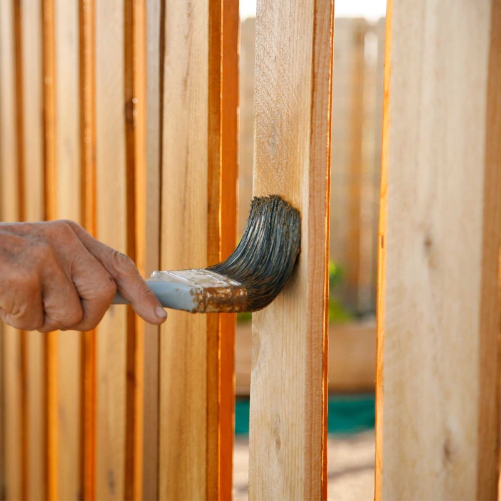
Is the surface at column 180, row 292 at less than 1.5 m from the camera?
Yes.
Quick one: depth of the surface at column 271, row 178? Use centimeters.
72.3 cm.
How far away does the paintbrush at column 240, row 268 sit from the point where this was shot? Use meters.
0.716 m.
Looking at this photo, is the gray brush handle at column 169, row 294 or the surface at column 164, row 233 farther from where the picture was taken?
The surface at column 164, row 233.
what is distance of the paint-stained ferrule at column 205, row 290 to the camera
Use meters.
0.662 m.
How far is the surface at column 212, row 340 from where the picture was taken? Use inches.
35.9 in.
